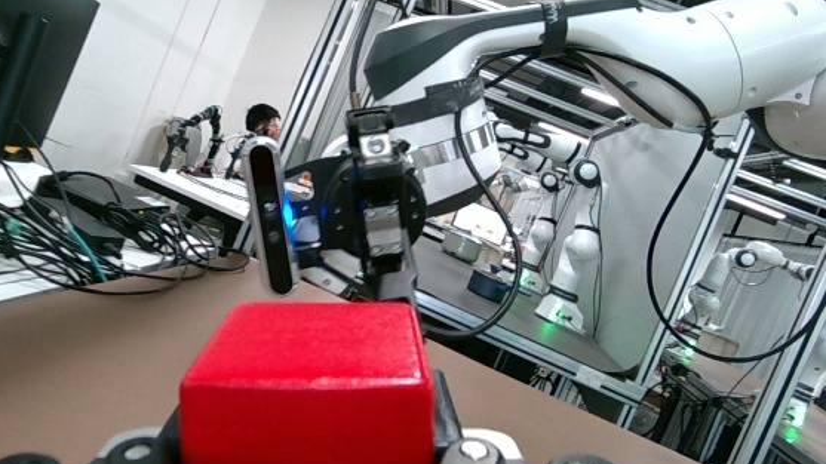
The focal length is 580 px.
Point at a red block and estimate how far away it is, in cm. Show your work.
Position in the image: (307, 399)
Endpoints: (180, 417), (432, 417)
Size in pixels = 432 - 180 = 252 px
True size ≈ 5.0 cm
Distance from the camera = focal length * true size / size in pixels = 580 * 5.0 / 252 = 11.5 cm
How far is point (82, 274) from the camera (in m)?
0.869
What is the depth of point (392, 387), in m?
0.111
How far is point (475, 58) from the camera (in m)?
0.484
